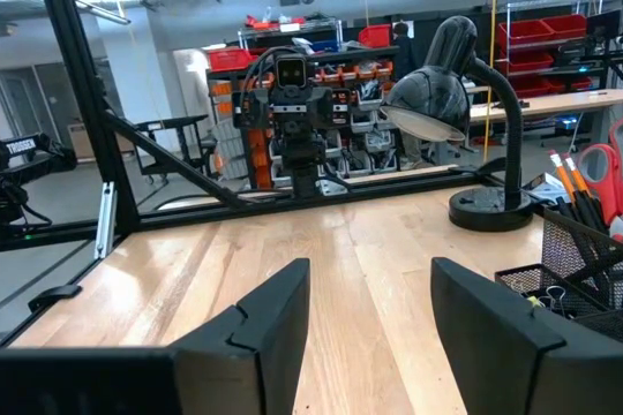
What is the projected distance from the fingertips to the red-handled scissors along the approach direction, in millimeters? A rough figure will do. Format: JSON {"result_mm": 228}
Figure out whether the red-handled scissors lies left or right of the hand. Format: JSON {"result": "right"}
